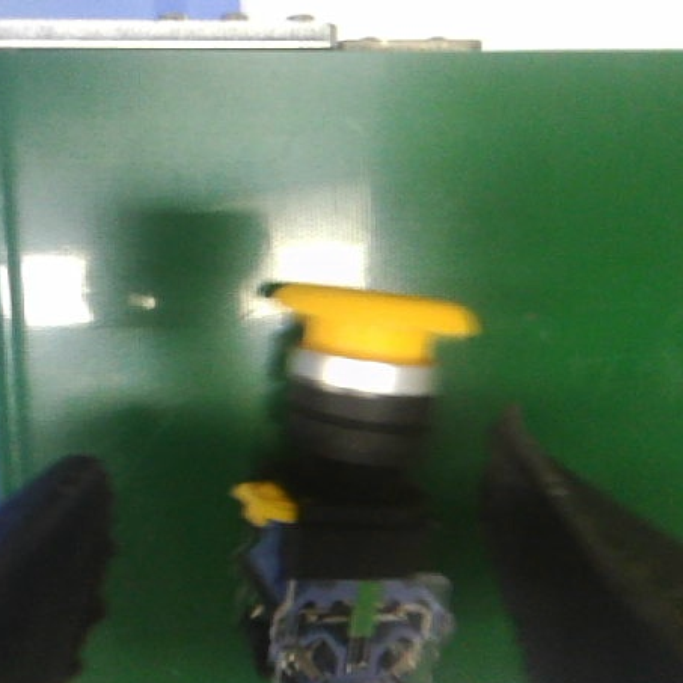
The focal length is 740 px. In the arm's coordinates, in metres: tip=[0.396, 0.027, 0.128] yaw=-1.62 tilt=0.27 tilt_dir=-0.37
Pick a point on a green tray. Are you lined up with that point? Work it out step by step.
Green tray: pixel (588, 196)
Going straight down, the gripper lands at: (286, 507)
Offset right in the picture ≈ 0.061 m
Offset up in the picture ≈ 0.059 m
Picture right, in the arm's axes = (cos(yaw), sin(yaw)) = (cos(-1.62), sin(-1.62)) = (-0.049, -0.999)
Picture up, in the arm's axes = (-sin(yaw), cos(yaw)) = (0.999, -0.049)
Move = offset right × picture right + offset up × picture up = 0.061 × (-0.049, -0.999) + 0.059 × (0.999, -0.049) = (0.056, -0.064) m
Target = tip + move = (0.396, 0.027) + (0.056, -0.064) = (0.452, -0.037) m
Distance to move = √(0.056² + (-0.064)²) = 0.085 m
Lined up (within 0.02 m)? 0.085 ≥ 0.02, so no
